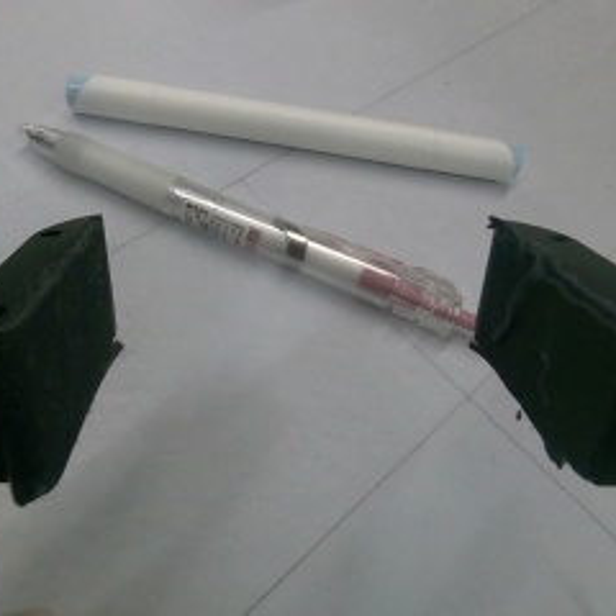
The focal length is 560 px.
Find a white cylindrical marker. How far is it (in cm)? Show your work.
Pixel: (427, 147)
Endpoints: (67, 89), (520, 163)
Span in pixels = sqrt((520 - 67)^2 + (163 - 89)^2) = 459 px
Physical span: about 14.6 cm
Depth = focal length * physical span / span in pixels = 560 * 14.6 / 459 = 17.8 cm
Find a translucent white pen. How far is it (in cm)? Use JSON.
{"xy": [401, 288], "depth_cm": 14.9}
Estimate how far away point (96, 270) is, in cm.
10.0
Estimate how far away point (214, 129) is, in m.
0.18
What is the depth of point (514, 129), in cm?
19.7
